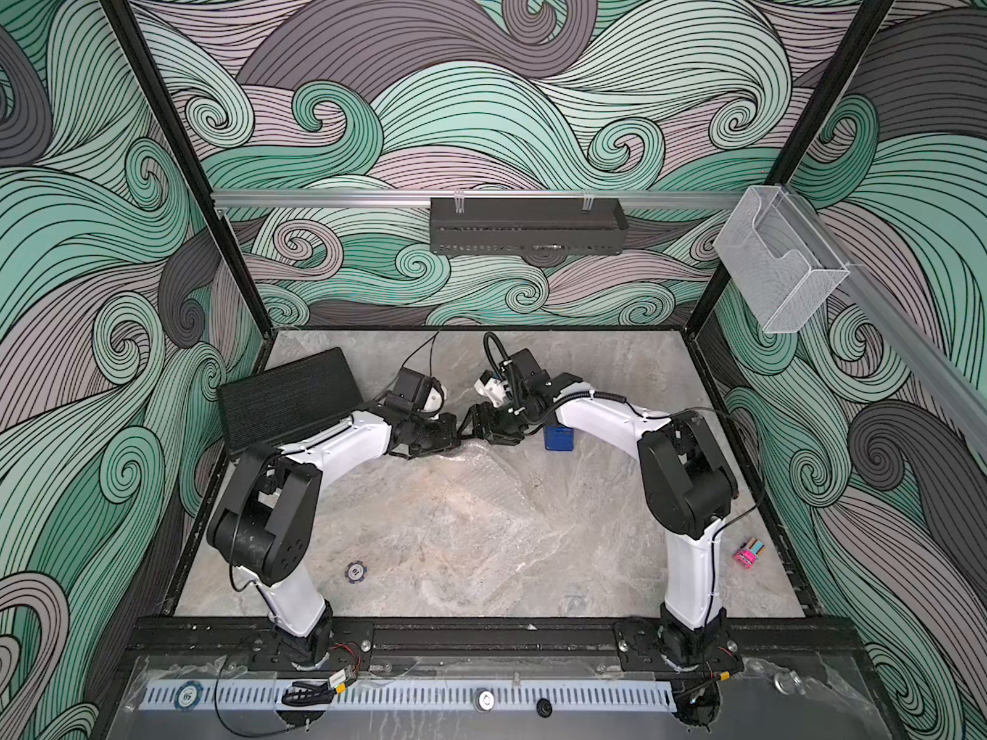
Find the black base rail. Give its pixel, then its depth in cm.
(249, 639), 74.7 cm
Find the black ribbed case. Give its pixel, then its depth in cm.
(257, 412), 99.6 cm
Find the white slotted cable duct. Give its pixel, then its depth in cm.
(153, 696), 70.6 cm
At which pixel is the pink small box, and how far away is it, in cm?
(746, 555), 82.1 cm
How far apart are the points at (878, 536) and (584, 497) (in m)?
0.467
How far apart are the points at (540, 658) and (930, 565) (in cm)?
58.9
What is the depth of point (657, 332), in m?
1.244
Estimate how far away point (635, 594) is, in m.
0.806
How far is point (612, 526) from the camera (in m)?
0.885
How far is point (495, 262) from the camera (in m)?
1.118
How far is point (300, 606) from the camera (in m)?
0.601
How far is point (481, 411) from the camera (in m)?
0.840
